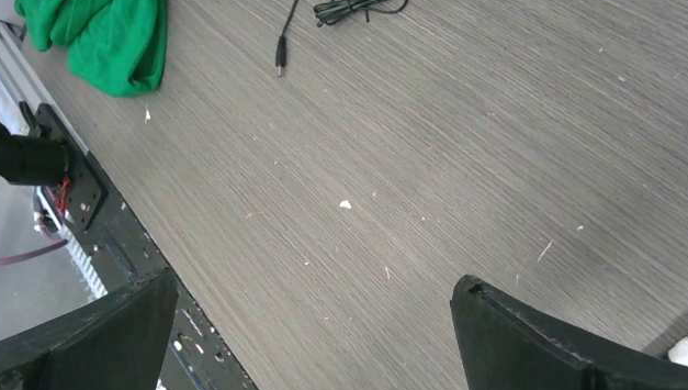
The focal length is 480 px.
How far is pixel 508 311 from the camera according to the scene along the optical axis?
10.9 cm

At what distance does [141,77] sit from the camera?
20.36 inches

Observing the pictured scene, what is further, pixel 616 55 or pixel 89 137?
pixel 89 137

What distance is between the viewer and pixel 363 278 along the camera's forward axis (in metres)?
0.378

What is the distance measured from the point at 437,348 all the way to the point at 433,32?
0.756ft

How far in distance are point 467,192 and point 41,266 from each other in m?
0.608

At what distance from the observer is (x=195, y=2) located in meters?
0.493

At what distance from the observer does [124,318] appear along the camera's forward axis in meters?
0.107

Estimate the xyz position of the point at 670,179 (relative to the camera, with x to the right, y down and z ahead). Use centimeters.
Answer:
(18.5, -0.8, 27.7)

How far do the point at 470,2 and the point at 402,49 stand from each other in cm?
5.6

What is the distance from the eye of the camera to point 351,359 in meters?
0.381

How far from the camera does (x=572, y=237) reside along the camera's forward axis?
0.302 m

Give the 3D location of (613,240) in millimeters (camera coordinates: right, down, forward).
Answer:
(162, 27, 290)

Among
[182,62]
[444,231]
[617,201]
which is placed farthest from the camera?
[182,62]

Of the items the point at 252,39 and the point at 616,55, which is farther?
the point at 252,39

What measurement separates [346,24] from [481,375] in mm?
332

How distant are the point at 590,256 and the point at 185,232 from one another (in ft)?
1.221

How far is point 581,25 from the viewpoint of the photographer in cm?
30.6

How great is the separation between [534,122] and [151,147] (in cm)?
39.8

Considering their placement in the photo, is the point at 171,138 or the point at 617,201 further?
the point at 171,138

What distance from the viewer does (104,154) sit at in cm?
57.4

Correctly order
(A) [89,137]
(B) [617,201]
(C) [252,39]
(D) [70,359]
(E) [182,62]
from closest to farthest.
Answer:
1. (D) [70,359]
2. (B) [617,201]
3. (C) [252,39]
4. (E) [182,62]
5. (A) [89,137]

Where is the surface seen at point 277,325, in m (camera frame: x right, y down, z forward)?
(-0.061, 0.119, 0.422)
